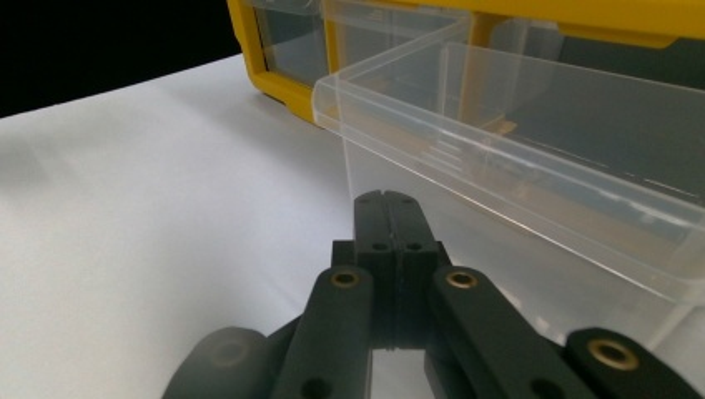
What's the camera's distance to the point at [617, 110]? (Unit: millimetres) 155 mm
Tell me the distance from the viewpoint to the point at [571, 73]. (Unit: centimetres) 16.2 cm
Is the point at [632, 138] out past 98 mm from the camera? Yes
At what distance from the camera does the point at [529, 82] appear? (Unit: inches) 7.0 in
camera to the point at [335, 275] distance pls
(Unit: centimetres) 7.5 cm
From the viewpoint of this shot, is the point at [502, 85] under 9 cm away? No
